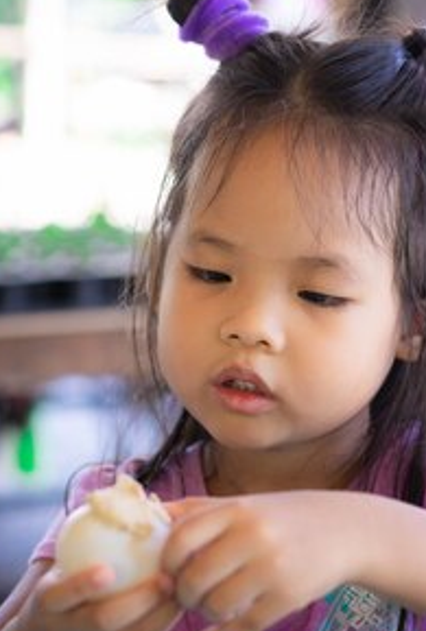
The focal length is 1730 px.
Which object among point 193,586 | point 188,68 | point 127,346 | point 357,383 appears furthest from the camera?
point 188,68

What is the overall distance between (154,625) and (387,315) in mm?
536

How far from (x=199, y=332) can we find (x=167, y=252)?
6.7 inches

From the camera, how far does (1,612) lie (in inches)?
57.7

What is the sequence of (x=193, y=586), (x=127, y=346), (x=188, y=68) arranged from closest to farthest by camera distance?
(x=193, y=586) < (x=127, y=346) < (x=188, y=68)

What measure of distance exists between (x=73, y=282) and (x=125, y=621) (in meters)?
2.41

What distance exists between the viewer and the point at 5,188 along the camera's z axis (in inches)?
315

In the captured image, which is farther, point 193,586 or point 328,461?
point 328,461

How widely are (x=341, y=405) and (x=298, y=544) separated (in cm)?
42

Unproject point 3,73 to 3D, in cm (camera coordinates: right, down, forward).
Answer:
(-117, -136, 986)

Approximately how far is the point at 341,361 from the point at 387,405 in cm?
23

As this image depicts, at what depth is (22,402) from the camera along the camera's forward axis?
4759 mm

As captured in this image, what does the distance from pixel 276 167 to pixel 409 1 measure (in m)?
2.31

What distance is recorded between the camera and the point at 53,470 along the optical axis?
5.80m

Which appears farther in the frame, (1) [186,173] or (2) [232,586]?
(1) [186,173]

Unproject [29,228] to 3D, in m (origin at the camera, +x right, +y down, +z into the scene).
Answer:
(-0.43, -0.20, 4.07)

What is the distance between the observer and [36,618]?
3.74 ft

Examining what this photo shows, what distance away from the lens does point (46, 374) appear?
326 centimetres

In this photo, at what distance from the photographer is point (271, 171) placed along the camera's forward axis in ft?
4.97

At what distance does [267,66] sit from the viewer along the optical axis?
63.6 inches

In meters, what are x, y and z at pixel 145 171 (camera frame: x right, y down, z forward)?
(-0.35, -0.75, 9.08)

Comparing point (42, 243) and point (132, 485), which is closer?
point (132, 485)

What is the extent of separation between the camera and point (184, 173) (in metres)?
1.65
